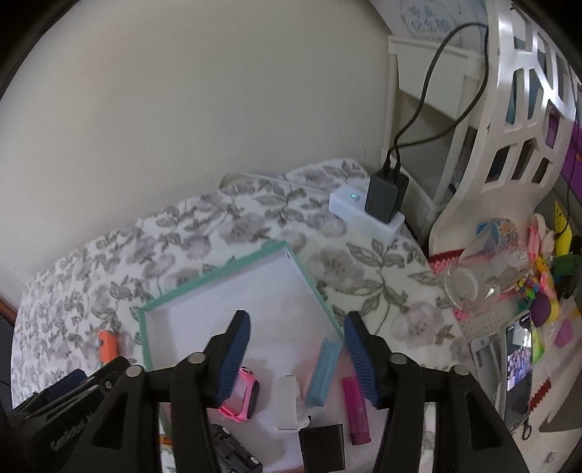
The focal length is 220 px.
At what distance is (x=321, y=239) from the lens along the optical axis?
324 millimetres

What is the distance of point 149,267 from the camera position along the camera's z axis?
13.00 inches

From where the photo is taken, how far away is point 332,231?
0.331 metres

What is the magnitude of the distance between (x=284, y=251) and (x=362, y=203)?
13.9 cm

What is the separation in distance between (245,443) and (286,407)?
8.9 centimetres

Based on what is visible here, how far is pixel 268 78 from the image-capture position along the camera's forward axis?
0.304 metres

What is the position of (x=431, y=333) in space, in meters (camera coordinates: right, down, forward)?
(0.169, 0.095, 0.228)

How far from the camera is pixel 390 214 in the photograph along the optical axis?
0.902 feet

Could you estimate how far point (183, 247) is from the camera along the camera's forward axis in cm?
34.5

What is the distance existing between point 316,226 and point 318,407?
0.249m

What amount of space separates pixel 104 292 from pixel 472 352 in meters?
0.607

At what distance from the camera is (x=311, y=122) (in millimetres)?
391

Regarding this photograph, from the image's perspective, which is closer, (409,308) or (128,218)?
(409,308)

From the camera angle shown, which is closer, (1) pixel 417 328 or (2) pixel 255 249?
(1) pixel 417 328

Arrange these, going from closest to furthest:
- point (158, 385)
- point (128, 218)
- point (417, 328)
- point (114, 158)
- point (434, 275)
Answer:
point (158, 385) → point (417, 328) → point (434, 275) → point (114, 158) → point (128, 218)

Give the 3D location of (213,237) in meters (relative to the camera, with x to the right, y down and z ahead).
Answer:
(-0.133, -0.031, 0.349)

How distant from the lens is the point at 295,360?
0.757 ft
